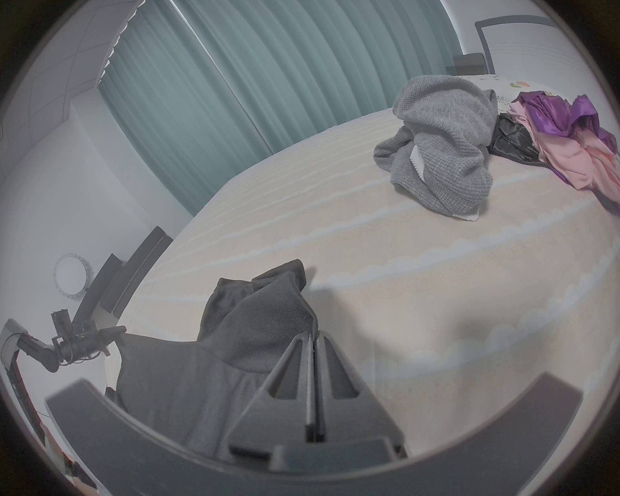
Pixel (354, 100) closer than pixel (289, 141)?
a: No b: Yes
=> b
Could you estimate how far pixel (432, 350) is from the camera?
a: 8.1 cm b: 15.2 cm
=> a
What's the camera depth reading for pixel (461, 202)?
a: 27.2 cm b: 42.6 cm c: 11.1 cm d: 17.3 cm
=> c
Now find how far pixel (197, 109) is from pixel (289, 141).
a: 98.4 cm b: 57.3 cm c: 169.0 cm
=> a
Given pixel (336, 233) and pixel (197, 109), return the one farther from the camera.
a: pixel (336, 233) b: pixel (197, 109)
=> b
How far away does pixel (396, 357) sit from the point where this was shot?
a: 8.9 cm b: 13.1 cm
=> a
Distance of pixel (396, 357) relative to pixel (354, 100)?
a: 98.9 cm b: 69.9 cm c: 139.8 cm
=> c
